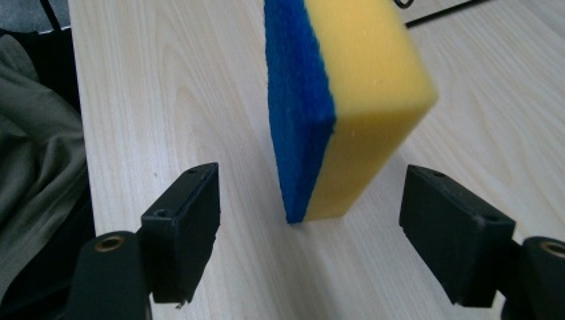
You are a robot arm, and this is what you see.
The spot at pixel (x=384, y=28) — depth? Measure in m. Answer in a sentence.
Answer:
It's roughly 0.075m from the lens.
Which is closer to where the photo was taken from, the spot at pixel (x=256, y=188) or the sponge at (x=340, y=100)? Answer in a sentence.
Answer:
The sponge at (x=340, y=100) is closest.
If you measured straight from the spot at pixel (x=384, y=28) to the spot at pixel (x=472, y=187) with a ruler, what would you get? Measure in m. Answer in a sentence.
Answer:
It's about 0.144m.
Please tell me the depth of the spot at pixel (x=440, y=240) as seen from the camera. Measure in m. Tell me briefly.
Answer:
0.080m or so.
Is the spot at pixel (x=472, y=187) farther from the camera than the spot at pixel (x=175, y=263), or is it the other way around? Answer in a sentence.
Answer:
The spot at pixel (x=472, y=187) is deeper.
